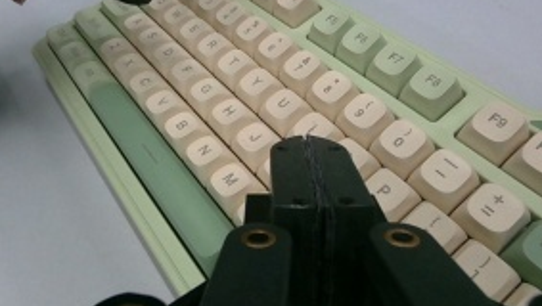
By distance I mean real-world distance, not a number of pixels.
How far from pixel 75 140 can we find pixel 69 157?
11mm

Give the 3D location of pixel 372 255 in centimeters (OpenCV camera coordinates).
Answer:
(1.5, 1.6, 6.4)

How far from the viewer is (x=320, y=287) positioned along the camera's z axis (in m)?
0.075

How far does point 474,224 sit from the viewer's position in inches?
5.19

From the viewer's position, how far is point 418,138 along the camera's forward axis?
15.0 cm

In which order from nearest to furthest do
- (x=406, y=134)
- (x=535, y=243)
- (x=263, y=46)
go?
1. (x=535, y=243)
2. (x=406, y=134)
3. (x=263, y=46)

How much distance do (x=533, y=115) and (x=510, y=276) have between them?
0.065m

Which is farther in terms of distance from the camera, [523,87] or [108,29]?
[108,29]

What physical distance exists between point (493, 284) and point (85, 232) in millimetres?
165

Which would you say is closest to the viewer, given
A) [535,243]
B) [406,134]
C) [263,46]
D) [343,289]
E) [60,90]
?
[343,289]

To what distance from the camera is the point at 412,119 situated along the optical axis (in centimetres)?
16.3

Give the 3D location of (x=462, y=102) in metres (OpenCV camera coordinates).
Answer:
(0.075, -0.020, 0.163)

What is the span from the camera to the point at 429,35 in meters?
0.230

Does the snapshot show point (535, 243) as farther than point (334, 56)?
No

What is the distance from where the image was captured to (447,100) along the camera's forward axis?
159 mm

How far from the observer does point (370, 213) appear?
0.070 m

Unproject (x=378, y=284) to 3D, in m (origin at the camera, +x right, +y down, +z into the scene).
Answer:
(0.016, 0.019, 0.061)

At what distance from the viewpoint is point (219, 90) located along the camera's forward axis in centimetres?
18.7

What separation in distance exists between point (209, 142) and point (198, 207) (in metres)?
0.029

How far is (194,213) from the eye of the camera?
156 millimetres

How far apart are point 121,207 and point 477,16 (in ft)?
0.709

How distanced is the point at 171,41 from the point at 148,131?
6.1 centimetres

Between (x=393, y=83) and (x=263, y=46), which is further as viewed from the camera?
(x=263, y=46)
